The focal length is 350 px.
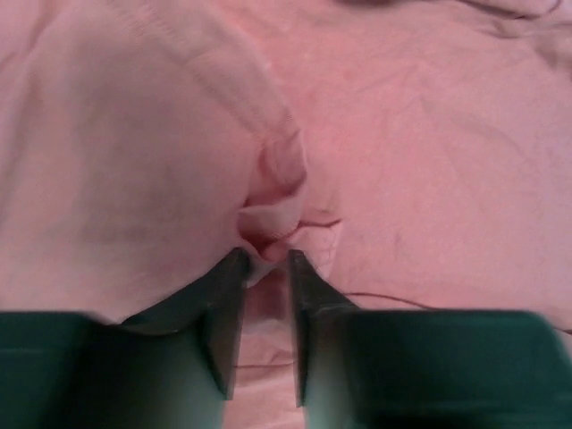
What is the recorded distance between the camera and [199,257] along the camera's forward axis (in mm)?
168

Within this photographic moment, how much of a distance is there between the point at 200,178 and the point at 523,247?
213 millimetres

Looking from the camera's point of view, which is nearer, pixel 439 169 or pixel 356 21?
pixel 356 21

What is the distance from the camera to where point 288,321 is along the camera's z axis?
0.604 feet

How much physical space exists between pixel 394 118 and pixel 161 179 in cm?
11.4

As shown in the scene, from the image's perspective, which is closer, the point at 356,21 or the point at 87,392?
the point at 87,392

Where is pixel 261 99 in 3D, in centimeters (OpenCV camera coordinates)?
(-0.7, -4.9, 14.6)

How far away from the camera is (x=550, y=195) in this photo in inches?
8.58

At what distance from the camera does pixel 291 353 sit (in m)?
0.208

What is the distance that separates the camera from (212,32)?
0.129 meters

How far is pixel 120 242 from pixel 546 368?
160 mm

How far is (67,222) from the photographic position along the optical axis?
0.149 metres

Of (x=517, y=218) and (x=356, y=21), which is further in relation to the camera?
(x=517, y=218)

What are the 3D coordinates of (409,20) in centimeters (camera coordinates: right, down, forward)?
(5.8, -8.8, 15.4)

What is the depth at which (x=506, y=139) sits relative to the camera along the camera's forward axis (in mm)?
193

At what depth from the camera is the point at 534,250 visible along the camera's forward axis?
23.4cm

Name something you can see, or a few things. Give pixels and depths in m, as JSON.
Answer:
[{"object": "shirt", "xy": [268, 234], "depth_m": 0.168}]

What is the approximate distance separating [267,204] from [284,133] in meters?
0.033
